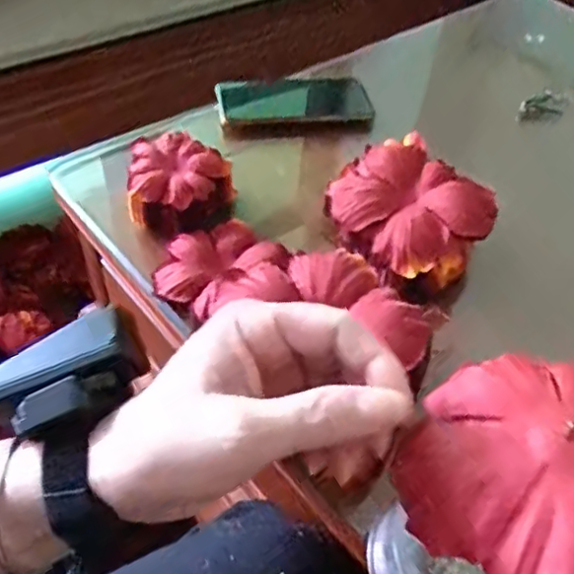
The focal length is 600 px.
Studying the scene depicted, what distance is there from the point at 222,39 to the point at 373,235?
29.06 inches

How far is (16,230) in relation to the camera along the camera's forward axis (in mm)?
1050

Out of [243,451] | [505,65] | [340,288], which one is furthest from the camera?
[505,65]

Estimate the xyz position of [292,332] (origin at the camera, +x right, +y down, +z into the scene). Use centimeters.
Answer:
(0.2, 1.8, 23.7)

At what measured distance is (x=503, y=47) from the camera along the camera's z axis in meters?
0.805

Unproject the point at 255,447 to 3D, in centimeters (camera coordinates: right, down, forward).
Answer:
(-1.1, 5.7, 21.4)

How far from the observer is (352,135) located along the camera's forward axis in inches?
25.38

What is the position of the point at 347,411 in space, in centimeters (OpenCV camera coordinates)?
(2.2, 4.5, 21.8)

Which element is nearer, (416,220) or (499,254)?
(416,220)

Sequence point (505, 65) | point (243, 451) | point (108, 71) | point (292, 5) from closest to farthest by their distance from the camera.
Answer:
point (243, 451) < point (505, 65) < point (108, 71) < point (292, 5)

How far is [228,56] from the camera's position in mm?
1092

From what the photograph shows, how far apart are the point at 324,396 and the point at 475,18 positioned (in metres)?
0.758

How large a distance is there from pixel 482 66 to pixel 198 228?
0.528m

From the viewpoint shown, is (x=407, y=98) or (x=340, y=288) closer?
(x=340, y=288)

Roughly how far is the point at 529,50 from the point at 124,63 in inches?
23.62

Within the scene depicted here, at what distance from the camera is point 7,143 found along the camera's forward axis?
943mm

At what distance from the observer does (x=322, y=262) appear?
39.5cm

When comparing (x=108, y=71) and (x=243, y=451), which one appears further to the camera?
(x=108, y=71)

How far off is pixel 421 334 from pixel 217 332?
0.566ft

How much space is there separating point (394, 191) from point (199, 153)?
0.161 meters

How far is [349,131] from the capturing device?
638 mm

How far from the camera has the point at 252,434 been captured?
21.1 cm

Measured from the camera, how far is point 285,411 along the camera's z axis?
217mm
